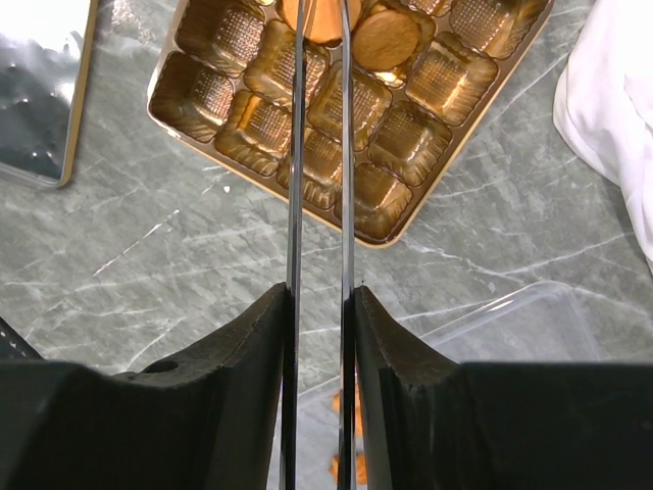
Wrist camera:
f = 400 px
<question>Along the approach vector, what's the offset from the TCP to the white cloth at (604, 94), in cm? No need to be exact. Digits only.</question>
<answer>16</answer>
<question>How big is the sideways gap from the hand to the metal tray at (220, 86), and which way, in cm? No need to be exact. Digits only. Positive means right.</question>
<answer>-7</answer>
<question>how much to nudge the hand left or right for the white cloth
In cm, please. No need to be exact. Digits only. Count right as positive.</question>
<answer>+18</answer>
<question>Could you estimate how far the metal tray at (220, 86) is from the camera, in cm? No need to be exact. Digits only.</question>
<answer>27</answer>
